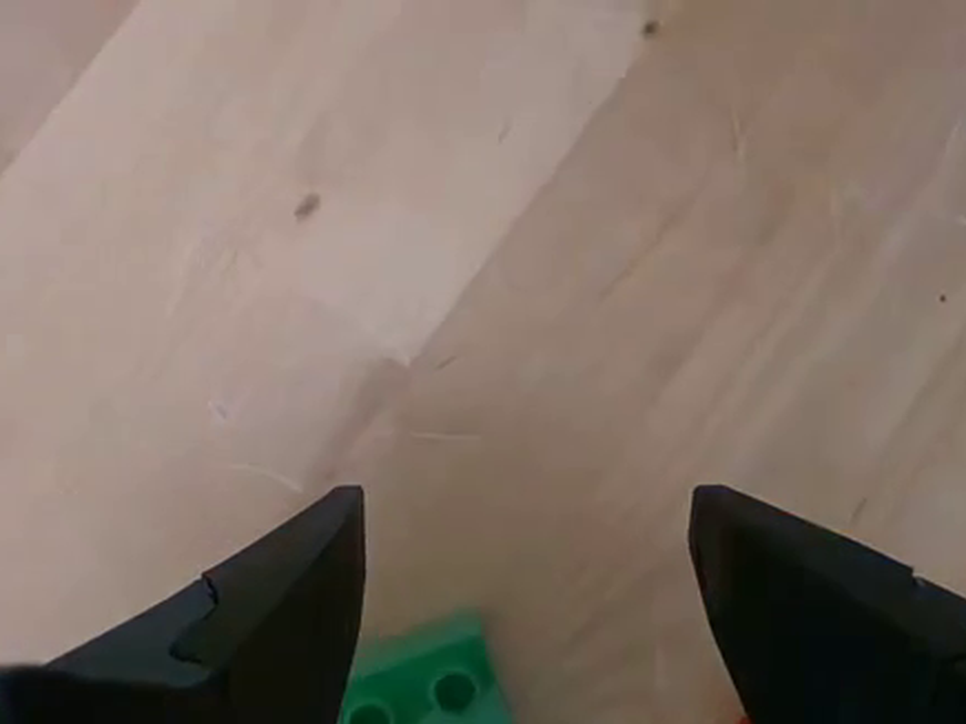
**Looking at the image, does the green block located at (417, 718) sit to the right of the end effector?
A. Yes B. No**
B

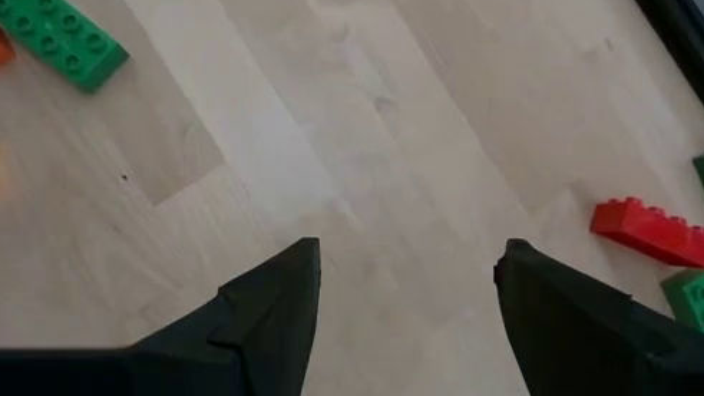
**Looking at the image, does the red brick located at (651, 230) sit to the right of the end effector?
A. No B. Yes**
B

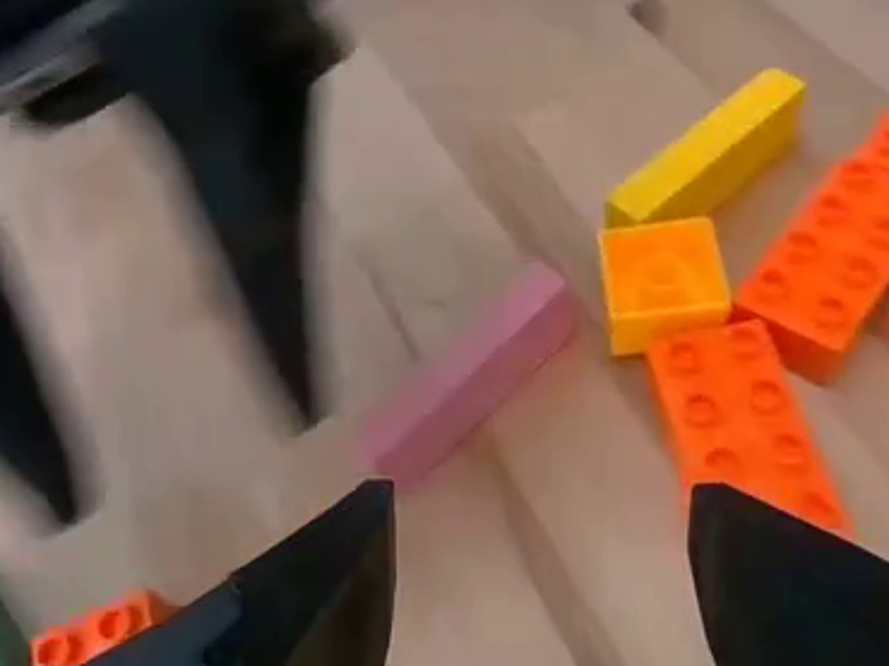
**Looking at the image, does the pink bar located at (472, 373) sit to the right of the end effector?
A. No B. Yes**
A

